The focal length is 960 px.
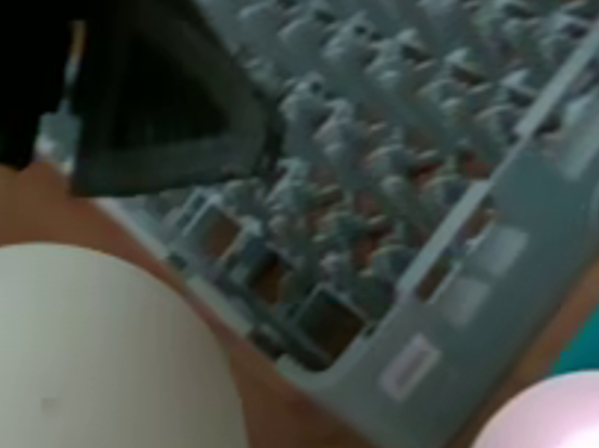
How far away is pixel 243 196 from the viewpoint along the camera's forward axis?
0.70m

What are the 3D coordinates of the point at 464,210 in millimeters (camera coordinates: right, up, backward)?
(80, 5, -470)

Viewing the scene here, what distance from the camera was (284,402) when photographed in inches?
24.06

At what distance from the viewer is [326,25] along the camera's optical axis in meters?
0.73

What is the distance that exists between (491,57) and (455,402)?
22.3 centimetres

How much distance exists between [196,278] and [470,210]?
6.85 inches

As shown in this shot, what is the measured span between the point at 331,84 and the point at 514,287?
0.800 ft

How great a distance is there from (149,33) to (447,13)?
43.3cm

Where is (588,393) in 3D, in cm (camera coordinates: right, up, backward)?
(13.6, -8.1, -45.1)

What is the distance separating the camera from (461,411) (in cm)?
52.3

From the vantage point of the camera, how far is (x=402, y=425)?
0.50m

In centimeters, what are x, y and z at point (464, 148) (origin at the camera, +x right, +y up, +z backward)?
(10.2, 4.5, -60.5)

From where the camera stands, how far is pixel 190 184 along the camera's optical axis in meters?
0.23

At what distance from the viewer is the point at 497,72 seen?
0.60 m

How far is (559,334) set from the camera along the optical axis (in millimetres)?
526

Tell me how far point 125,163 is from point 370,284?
1.193 feet

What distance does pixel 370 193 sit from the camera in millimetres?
628
